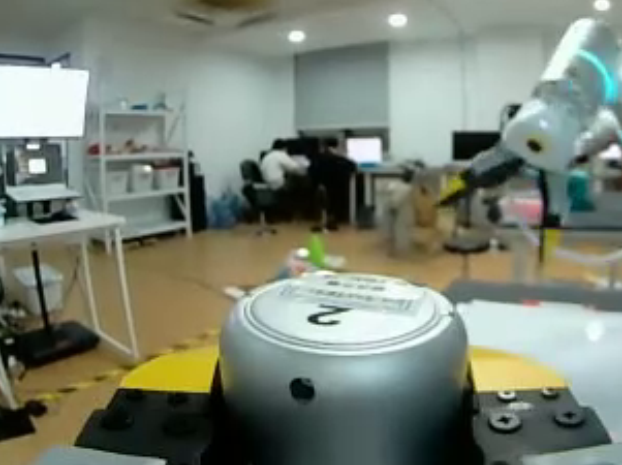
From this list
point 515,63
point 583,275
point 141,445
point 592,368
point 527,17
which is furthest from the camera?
point 515,63

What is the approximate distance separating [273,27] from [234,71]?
103.6 centimetres

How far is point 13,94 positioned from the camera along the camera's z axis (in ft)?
5.583

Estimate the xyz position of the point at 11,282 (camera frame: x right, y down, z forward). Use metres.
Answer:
(-2.056, 0.425, 2.497)

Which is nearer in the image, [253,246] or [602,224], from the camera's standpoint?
[602,224]

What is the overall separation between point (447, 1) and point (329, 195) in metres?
2.778

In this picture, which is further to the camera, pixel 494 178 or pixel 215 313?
pixel 215 313

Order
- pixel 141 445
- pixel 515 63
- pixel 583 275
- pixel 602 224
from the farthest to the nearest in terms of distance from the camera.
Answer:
1. pixel 515 63
2. pixel 583 275
3. pixel 602 224
4. pixel 141 445

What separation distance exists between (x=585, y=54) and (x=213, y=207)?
5346 mm

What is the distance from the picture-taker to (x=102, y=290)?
308.2 centimetres

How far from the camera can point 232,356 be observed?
0.284ft

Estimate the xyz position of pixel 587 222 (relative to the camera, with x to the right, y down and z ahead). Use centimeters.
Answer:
(107.3, -0.5, 147.1)

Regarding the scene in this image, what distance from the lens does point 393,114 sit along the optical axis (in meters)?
5.258

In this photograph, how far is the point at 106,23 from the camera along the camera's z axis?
13.855 ft

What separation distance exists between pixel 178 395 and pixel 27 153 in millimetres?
2321

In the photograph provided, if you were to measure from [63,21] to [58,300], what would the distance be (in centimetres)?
347.7

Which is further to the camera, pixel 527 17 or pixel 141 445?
pixel 527 17

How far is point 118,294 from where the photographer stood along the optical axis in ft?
9.961

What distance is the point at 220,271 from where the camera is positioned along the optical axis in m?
3.718

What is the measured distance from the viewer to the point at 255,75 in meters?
5.746

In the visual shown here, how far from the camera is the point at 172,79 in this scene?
4.960 metres

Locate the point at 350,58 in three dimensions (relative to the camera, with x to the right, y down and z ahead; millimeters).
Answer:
(494, -2251, 5371)

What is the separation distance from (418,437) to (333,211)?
5566 millimetres
